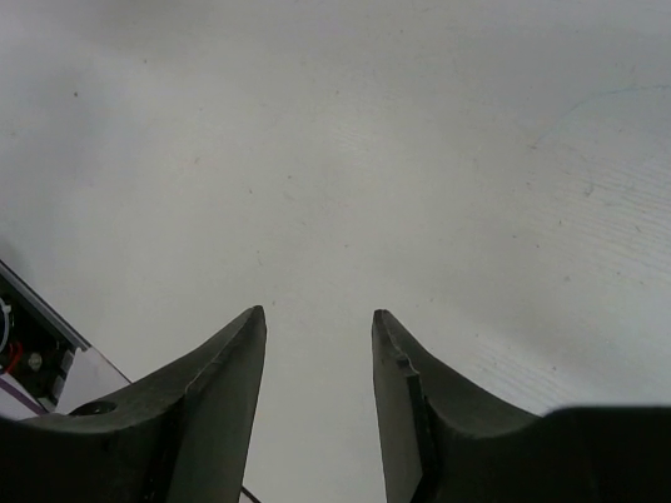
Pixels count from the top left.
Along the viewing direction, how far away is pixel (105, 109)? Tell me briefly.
Its depth is about 48.7 cm.
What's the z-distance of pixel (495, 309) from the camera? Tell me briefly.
Somewhere near 28.6 cm.
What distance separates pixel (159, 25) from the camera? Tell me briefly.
About 45.8 cm from the camera.
